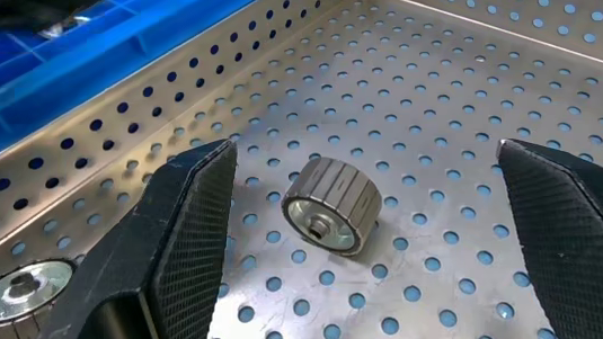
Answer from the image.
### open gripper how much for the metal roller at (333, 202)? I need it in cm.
That'd be about 4 cm.

